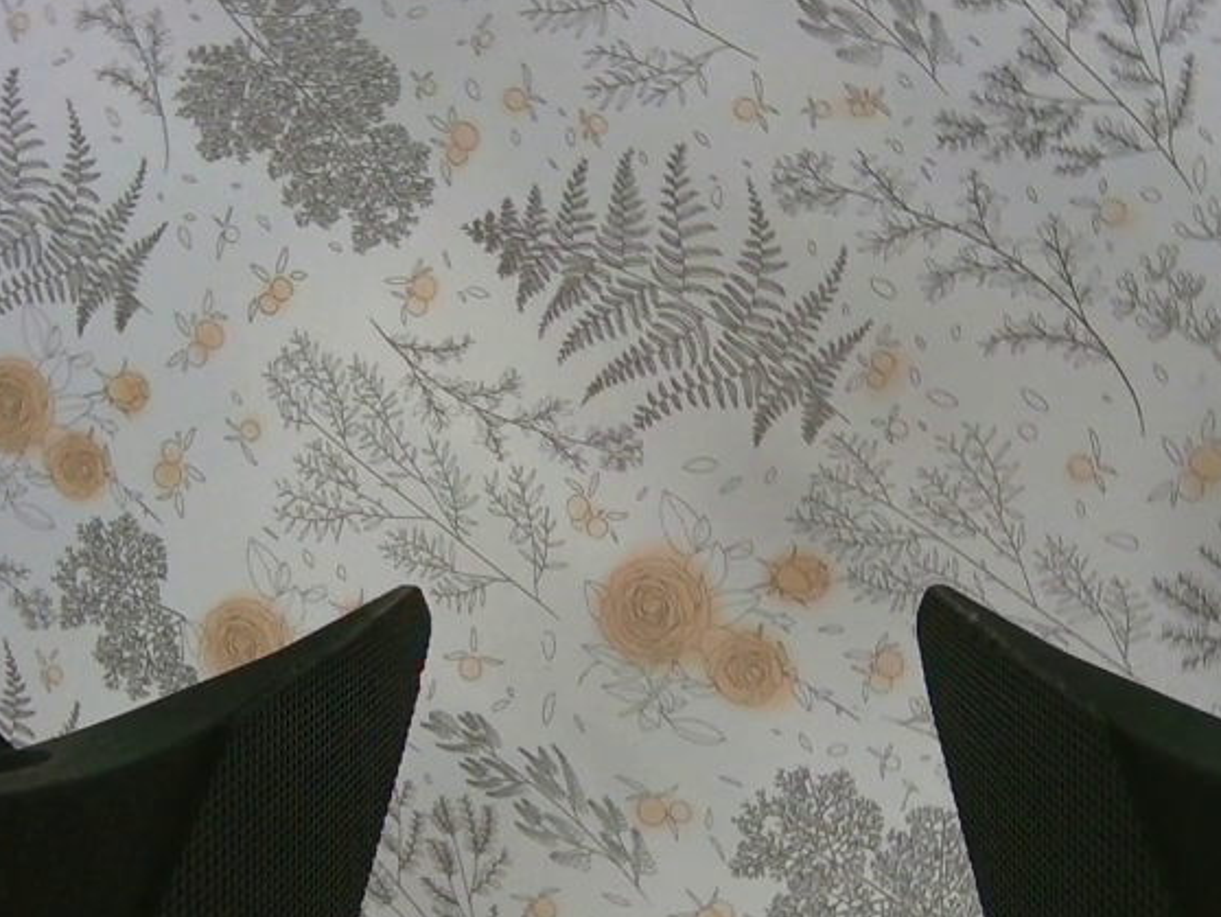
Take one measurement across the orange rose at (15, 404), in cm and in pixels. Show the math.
Real size ~ 4.0 cm
Opposite edges: (15, 357), (15, 451)
Size in pixels = 451 - 357 = 94 px
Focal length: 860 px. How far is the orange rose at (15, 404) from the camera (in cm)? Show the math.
Depth = focal length * real size / size in pixels = 860 * 4.0 / 94 = 36.6 cm
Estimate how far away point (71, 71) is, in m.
0.353
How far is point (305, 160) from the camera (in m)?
0.339
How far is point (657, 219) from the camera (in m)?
0.320
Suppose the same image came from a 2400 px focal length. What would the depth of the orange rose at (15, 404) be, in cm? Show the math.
Depth = focal length * real size / size in pixels = 2400 * 4.0 / 94 = 102.1 cm
